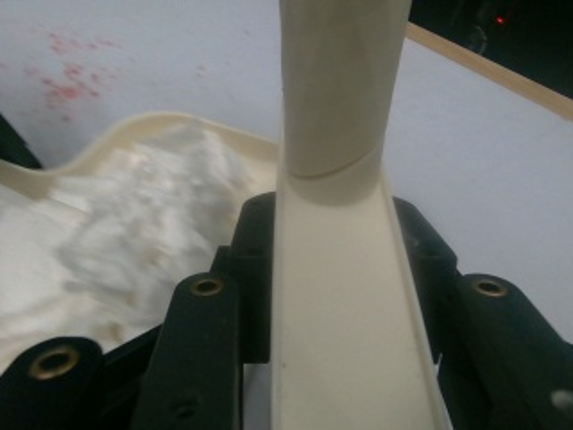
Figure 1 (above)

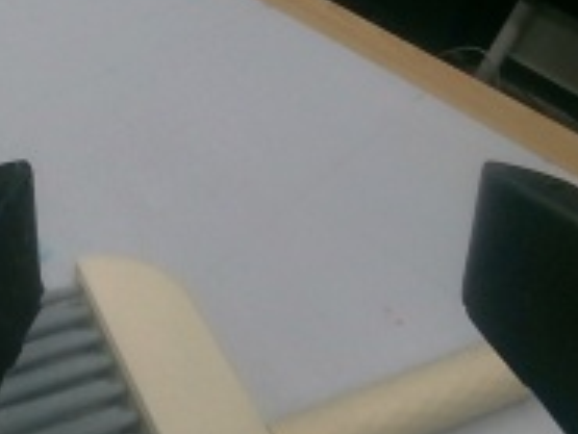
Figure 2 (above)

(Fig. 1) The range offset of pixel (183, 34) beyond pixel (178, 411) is 29.5 cm.
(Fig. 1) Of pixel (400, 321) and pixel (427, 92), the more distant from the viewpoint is pixel (427, 92).
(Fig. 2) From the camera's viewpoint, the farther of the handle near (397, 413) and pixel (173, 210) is pixel (173, 210).
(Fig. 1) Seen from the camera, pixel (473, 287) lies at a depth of 7.1 cm.
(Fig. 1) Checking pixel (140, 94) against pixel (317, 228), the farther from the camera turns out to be pixel (140, 94).
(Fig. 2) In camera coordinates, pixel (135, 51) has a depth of 35.8 cm.
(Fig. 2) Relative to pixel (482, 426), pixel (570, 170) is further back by 18.7 cm.
